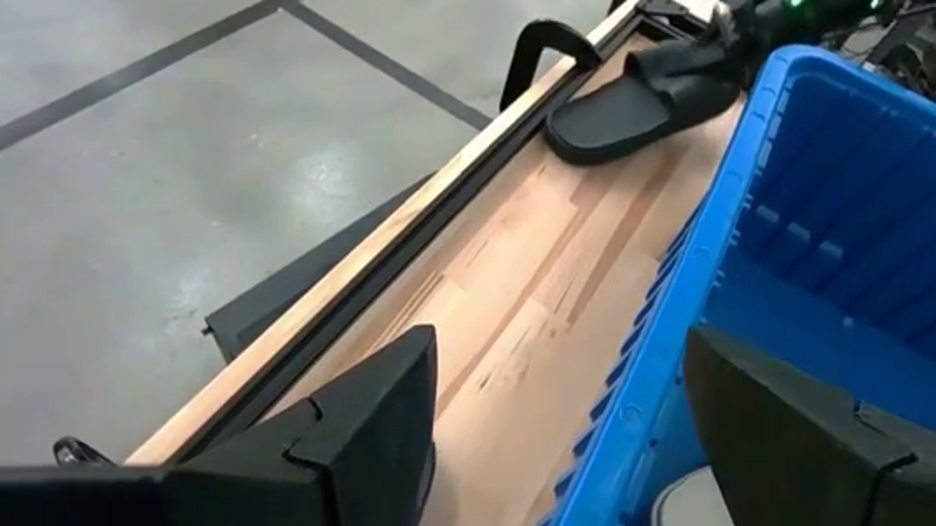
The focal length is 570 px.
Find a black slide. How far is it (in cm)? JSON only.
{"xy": [666, 95], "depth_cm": 59.0}
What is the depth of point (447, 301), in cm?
46.5
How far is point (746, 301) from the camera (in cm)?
52.7
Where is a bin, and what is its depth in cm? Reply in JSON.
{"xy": [872, 252], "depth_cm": 49.2}
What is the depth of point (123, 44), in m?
1.770
